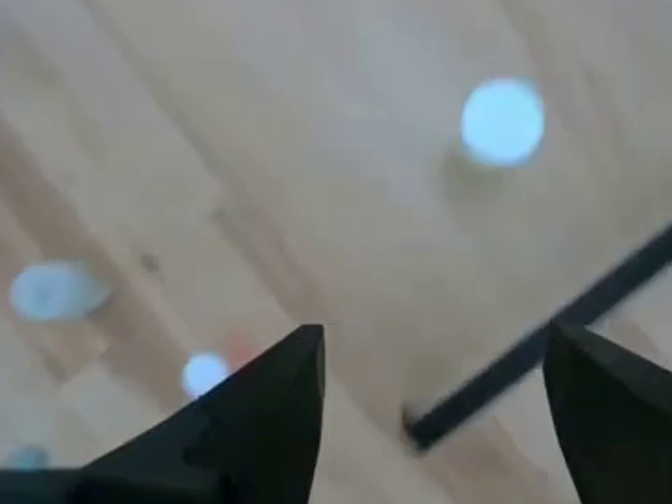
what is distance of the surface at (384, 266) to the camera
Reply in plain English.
I'd say 25.0 cm.

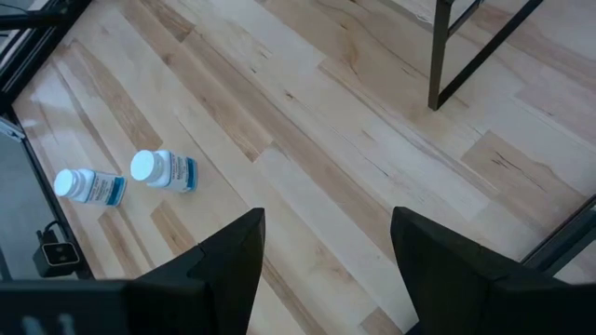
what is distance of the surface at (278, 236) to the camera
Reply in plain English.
I'd say 38.2 cm.

